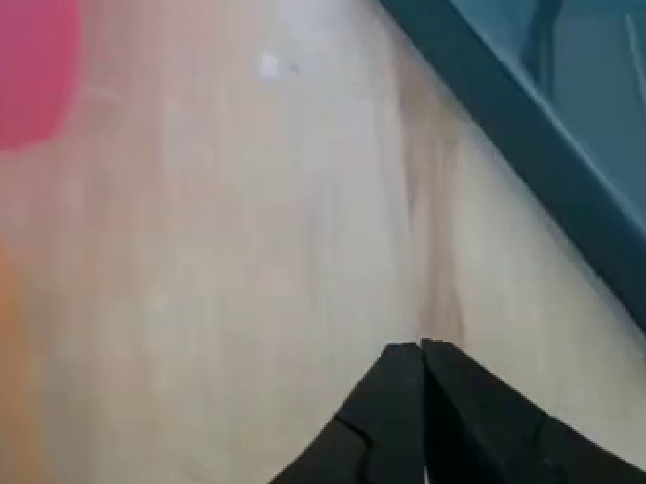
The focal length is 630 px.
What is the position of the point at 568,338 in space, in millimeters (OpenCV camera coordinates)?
(54, 21, 136)

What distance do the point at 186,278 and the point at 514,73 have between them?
0.303 feet

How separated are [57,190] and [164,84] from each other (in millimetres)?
39

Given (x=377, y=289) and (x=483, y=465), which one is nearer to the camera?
(x=483, y=465)

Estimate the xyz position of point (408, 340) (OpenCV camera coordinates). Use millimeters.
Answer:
(20, 23, 144)

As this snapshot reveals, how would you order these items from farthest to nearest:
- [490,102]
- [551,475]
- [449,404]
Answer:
[490,102] → [449,404] → [551,475]

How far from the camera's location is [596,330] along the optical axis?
0.14 metres

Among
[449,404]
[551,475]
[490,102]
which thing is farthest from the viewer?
[490,102]

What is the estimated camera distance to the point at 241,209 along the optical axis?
6.13 inches

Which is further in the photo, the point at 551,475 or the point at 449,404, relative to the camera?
the point at 449,404

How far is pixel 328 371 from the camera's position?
0.15 metres

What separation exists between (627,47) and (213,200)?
0.340 ft

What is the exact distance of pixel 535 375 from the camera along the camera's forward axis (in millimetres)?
137

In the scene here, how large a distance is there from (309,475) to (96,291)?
11.4 cm

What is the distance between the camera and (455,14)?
0.492 feet

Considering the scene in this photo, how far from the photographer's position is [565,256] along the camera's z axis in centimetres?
13.8

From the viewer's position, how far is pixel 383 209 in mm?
148

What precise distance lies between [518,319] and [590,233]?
0.03 meters

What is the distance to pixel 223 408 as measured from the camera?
0.15m

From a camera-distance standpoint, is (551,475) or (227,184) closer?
(551,475)

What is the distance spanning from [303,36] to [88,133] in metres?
0.06

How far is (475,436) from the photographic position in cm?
7.1

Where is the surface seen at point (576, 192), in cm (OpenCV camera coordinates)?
(5.7, -1.1, 13.9)
